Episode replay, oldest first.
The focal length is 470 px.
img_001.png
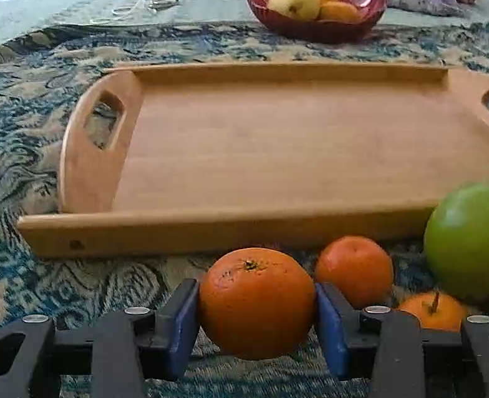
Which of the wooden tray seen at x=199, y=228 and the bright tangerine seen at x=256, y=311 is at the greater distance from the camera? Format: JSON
{"estimate": "wooden tray"}
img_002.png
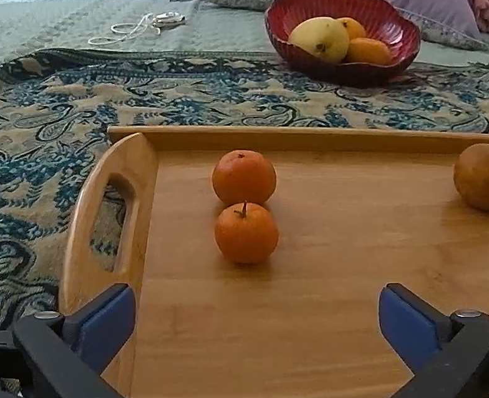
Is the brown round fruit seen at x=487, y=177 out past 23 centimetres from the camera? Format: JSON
{"estimate": true}
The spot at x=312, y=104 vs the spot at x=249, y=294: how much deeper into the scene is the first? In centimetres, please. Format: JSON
{"estimate_cm": 23.8}
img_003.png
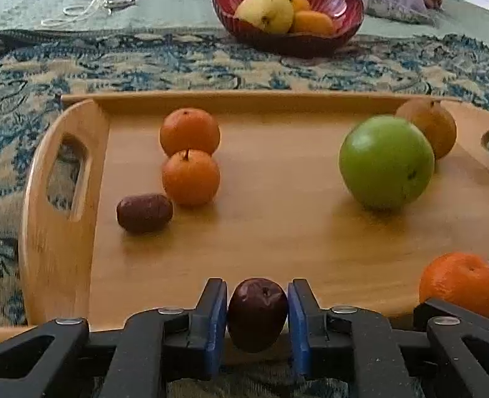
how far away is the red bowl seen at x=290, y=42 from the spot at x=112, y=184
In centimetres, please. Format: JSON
{"estimate_cm": 36.0}
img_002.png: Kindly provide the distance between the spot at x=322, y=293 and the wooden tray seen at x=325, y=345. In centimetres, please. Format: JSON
{"estimate_cm": 3.7}
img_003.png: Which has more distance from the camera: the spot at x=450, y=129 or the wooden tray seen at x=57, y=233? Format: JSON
{"estimate": "spot at x=450, y=129"}
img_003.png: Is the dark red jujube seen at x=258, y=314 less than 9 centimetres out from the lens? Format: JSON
{"estimate": false}
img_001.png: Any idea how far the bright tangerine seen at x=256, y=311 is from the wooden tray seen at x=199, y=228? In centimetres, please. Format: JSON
{"estimate_cm": 10.1}
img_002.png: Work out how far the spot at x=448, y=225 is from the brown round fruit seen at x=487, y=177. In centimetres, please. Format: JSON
{"estimate_cm": 4.5}
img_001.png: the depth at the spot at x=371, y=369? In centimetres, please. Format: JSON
{"estimate_cm": 9.5}
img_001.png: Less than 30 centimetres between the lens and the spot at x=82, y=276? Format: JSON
{"estimate": true}
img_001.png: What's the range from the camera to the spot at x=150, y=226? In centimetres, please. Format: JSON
{"estimate_cm": 22.2}
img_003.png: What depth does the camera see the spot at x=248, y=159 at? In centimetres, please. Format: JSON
{"estimate_cm": 32.9}
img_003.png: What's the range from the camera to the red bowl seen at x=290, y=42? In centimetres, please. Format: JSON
{"estimate_cm": 56.4}
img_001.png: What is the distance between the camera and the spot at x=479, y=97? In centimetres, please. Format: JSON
{"estimate_cm": 38.4}
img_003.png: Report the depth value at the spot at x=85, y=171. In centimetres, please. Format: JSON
{"estimate_cm": 28.7}
